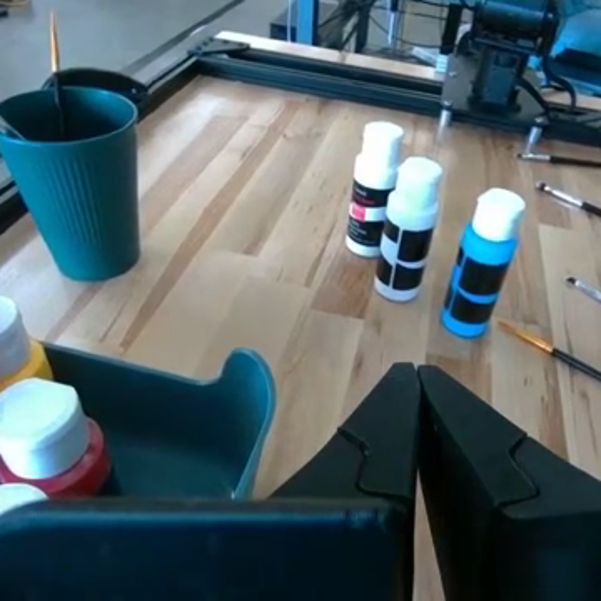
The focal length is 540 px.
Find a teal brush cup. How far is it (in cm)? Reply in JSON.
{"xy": [77, 176], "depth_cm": 30.8}
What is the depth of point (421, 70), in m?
0.74
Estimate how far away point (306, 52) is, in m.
0.75
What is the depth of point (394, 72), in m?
0.73
